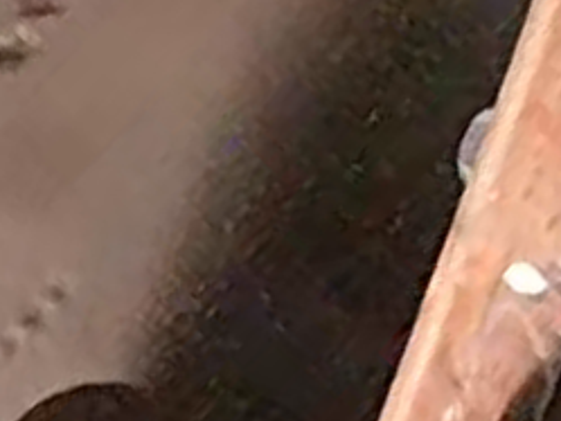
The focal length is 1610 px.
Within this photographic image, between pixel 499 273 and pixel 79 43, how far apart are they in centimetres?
44.3

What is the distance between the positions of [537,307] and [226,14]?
428 mm

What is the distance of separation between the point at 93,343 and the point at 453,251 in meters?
0.369

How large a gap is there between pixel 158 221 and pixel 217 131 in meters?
0.054

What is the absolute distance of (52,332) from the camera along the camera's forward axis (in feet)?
2.595

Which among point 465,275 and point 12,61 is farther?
point 12,61

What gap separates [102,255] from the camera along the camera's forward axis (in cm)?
79.7

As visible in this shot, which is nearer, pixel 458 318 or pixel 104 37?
pixel 458 318

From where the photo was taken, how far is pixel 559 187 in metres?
0.436

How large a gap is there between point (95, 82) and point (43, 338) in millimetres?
134

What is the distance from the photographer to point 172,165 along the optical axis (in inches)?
31.79

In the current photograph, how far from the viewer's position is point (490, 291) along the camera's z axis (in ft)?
1.451

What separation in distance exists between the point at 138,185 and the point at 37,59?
0.299 feet

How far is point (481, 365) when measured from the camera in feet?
1.452

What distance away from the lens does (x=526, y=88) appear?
437 millimetres

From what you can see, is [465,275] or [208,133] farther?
[208,133]

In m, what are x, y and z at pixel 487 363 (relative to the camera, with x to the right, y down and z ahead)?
(0.057, 0.042, 0.442)

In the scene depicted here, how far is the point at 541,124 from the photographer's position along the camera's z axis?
0.438 meters

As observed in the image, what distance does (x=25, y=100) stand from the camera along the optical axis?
0.830m

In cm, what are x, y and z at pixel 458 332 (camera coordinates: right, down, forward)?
(4.9, 3.4, 44.6)

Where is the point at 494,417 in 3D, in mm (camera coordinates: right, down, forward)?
(59, 57, 440)
